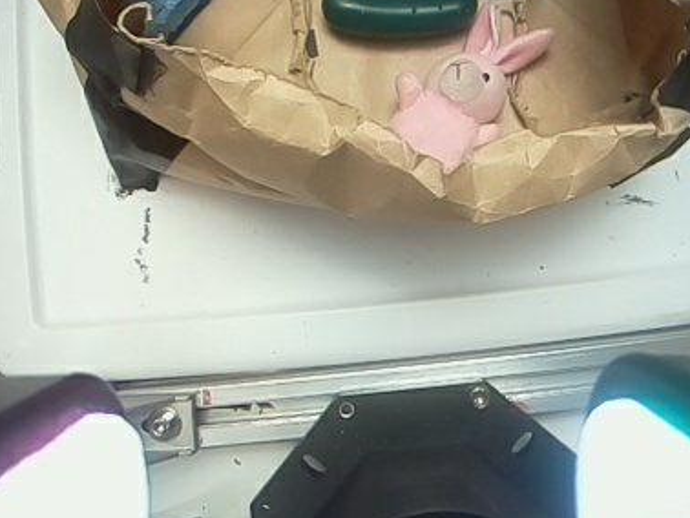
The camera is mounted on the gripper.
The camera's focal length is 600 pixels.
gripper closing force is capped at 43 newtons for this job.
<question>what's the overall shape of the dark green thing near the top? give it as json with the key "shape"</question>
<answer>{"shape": "rounded oblong"}</answer>
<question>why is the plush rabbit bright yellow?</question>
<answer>it's pink, not yellow</answer>
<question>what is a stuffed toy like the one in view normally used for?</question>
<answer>it's normally used for kids to play with or cuddle.</answer>
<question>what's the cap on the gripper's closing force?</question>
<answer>the closing force is capped at 43 newtons.</answer>
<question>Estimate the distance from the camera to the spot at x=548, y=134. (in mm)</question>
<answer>282 millimetres</answer>
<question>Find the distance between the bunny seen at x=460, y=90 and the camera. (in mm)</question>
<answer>257 millimetres</answer>
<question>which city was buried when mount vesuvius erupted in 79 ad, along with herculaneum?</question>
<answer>pompeii was buried by that eruption.</answer>
